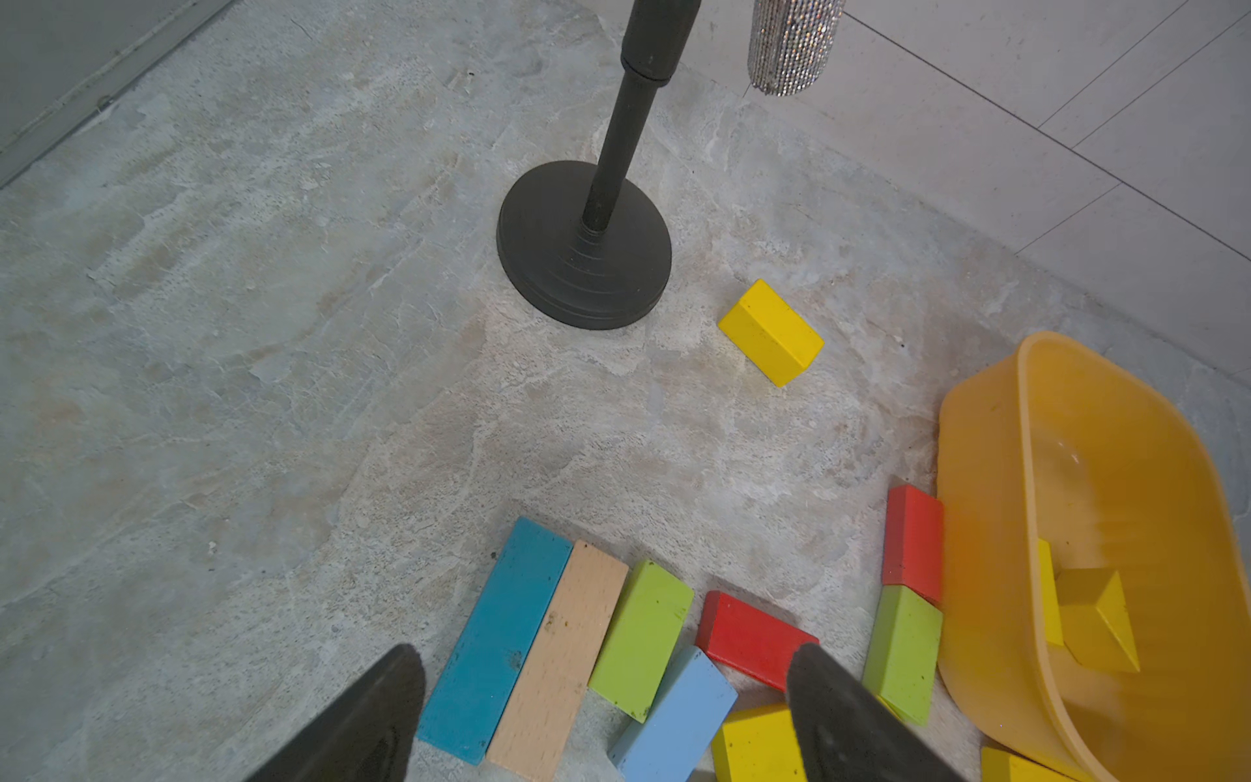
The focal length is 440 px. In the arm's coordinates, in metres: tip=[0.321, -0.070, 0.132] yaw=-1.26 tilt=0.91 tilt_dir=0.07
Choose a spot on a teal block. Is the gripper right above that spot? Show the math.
Teal block: pixel (471, 693)
Going straight down, the gripper lands at: (537, 632)
Gap right in the image ≈ -0.024 m
Gap up in the image ≈ -0.021 m
Image right, in the arm's axes = (cos(yaw), sin(yaw)) = (cos(-1.26), sin(-1.26)) = (0.306, -0.952)
Image up, in the arm's axes = (-sin(yaw), cos(yaw)) = (0.952, 0.306)
Move = gap right · image right + gap up · image up = -0.024 · (0.306, -0.952) + (-0.021) · (0.952, 0.306) = (-0.027, 0.016) m
Goal = tip + move = (0.321, -0.070) + (-0.027, 0.016) = (0.294, -0.054) m
Length of the move = √((-0.027)² + 0.016²) = 0.031 m
Lined up (within 0.02 m)? 0.031 ≥ 0.02, so no
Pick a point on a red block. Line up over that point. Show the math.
Red block: pixel (745, 639)
Going straight down, the gripper lands at: (537, 632)
Gap right in the image ≈ 0.100 m
Gap up in the image ≈ -0.005 m
Image right, in the arm's axes = (cos(yaw), sin(yaw)) = (cos(-1.26), sin(-1.26)) = (0.306, -0.952)
Image up, in the arm's axes = (-sin(yaw), cos(yaw)) = (0.952, 0.306)
Move = gap right · image right + gap up · image up = 0.100 · (0.306, -0.952) + (-0.005) · (0.952, 0.306) = (0.026, -0.097) m
Goal = tip + move = (0.321, -0.070) + (0.026, -0.097) = (0.347, -0.167) m
Length of the move = √(0.026² + (-0.097)²) = 0.100 m
Lined up already (within 0.02 m)? 0.100 ≥ 0.02, so no
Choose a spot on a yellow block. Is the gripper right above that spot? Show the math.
Yellow block: pixel (762, 324)
Going straight down, the gripper lands at: (537, 632)
Gap right in the image ≈ 0.124 m
Gap up in the image ≈ 0.154 m
Image right, in the arm's axes = (cos(yaw), sin(yaw)) = (cos(-1.26), sin(-1.26)) = (0.306, -0.952)
Image up, in the arm's axes = (-sin(yaw), cos(yaw)) = (0.952, 0.306)
Move = gap right · image right + gap up · image up = 0.124 · (0.306, -0.952) + 0.154 · (0.952, 0.306) = (0.185, -0.071) m
Goal = tip + move = (0.321, -0.070) + (0.185, -0.071) = (0.506, -0.141) m
Length of the move = √(0.185² + (-0.071)²) = 0.198 m
Lined up (within 0.02 m)? 0.198 ≥ 0.02, so no
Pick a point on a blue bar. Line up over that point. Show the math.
Blue bar: pixel (657, 753)
Going straight down, the gripper lands at: (537, 632)
Gap right in the image ≈ 0.054 m
Gap up in the image ≈ -0.045 m
Image right, in the arm's axes = (cos(yaw), sin(yaw)) = (cos(-1.26), sin(-1.26)) = (0.306, -0.952)
Image up, in the arm's axes = (-sin(yaw), cos(yaw)) = (0.952, 0.306)
Move = gap right · image right + gap up · image up = 0.054 · (0.306, -0.952) + (-0.045) · (0.952, 0.306) = (-0.026, -0.065) m
Goal = tip + move = (0.321, -0.070) + (-0.026, -0.065) = (0.295, -0.135) m
Length of the move = √((-0.026)² + (-0.065)²) = 0.070 m
Lined up already (within 0.02 m)? 0.070 ≥ 0.02, so no
